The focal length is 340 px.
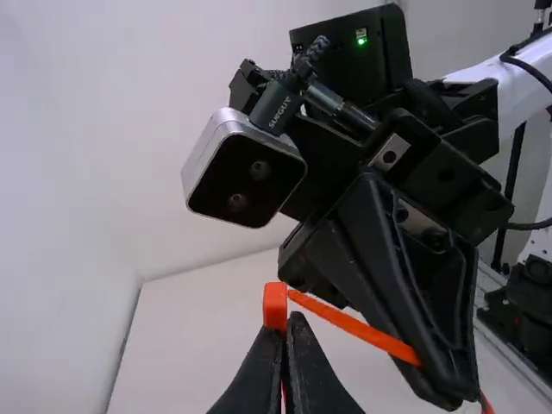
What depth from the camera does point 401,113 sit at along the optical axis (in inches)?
5.75

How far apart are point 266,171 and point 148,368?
0.674m

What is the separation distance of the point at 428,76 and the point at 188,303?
832 millimetres

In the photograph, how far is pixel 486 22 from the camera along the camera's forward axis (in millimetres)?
830

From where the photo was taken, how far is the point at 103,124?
2.505 feet

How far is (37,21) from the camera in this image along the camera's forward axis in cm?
66.4

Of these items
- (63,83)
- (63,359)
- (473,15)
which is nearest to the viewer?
(63,359)

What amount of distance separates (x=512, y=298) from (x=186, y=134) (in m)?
0.722

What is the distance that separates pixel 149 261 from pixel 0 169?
1.516ft

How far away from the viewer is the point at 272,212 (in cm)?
15.2

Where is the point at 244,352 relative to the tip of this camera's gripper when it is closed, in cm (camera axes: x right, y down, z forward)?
(-7.7, 24.4, 56.3)

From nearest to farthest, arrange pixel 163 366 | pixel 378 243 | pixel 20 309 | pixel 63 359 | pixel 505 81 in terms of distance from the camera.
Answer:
pixel 378 243 → pixel 505 81 → pixel 20 309 → pixel 63 359 → pixel 163 366

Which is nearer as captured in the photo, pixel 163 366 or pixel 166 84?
pixel 163 366

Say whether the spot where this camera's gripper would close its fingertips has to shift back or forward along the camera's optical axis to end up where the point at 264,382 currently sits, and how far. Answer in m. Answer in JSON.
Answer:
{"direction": "back", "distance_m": 0.035}

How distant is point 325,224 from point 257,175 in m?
0.036

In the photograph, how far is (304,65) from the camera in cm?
12.7

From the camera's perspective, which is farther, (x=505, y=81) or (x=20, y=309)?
(x=20, y=309)

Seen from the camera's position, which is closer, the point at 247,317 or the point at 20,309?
the point at 20,309

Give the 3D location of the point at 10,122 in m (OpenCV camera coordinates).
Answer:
(-0.475, -0.154, 0.581)

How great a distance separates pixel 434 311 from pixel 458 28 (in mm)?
929

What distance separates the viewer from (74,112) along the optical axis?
0.742 m

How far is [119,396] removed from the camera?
617 millimetres

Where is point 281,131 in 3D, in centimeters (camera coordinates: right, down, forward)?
(-0.1, -3.3, 14.1)

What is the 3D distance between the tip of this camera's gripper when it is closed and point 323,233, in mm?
60

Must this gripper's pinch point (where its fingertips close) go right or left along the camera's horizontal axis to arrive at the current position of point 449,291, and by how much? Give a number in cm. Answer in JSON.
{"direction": "right", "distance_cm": 6.3}

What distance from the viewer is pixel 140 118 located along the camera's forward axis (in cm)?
77.5

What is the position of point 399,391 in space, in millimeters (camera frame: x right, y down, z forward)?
(184, 287, 529)
